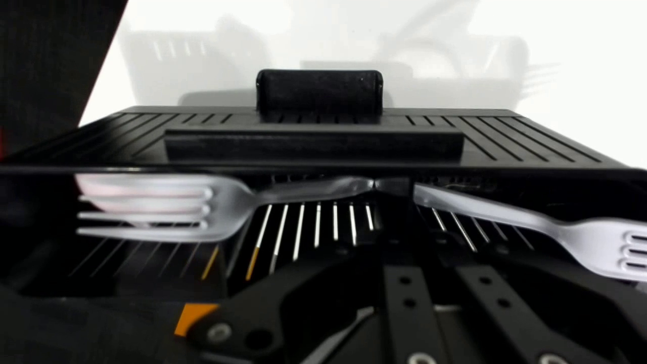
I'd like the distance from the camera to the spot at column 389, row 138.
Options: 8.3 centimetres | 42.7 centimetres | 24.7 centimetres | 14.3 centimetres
14.3 centimetres
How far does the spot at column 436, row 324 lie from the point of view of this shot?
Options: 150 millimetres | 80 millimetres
80 millimetres
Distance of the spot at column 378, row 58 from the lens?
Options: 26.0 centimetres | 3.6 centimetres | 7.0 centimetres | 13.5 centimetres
26.0 centimetres
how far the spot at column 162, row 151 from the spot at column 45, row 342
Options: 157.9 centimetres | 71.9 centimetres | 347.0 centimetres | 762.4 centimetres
157.9 centimetres
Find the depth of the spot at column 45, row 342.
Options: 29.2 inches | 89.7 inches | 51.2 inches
51.2 inches
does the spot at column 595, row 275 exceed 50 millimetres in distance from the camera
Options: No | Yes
Yes
